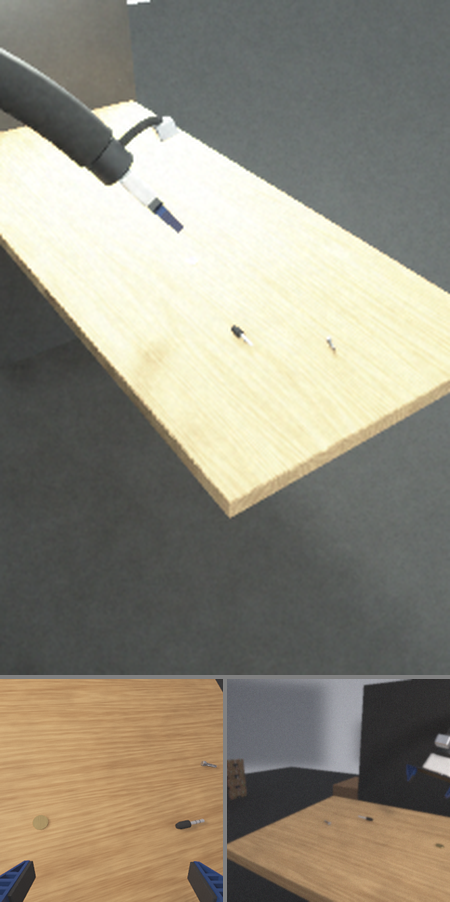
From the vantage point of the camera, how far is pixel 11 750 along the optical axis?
0.856 feet

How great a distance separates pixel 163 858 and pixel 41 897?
17.7 centimetres

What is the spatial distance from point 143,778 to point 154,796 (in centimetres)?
3.8

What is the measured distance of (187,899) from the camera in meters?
0.24

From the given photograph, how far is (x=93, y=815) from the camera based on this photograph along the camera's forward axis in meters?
0.25

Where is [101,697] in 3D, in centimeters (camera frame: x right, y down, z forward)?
(-1.9, -18.8, 34.1)

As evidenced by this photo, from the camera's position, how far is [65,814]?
0.24 m

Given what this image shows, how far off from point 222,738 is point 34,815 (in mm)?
409

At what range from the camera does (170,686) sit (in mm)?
399

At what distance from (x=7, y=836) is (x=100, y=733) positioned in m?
0.23

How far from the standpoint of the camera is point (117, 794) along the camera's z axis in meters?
0.28

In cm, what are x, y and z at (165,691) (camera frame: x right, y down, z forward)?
(12.3, -22.5, 38.9)

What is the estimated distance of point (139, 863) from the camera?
0.800ft

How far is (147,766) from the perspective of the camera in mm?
306

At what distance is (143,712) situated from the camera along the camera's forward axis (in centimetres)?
35.2

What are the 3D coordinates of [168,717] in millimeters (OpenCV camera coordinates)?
(120, -155, 362)
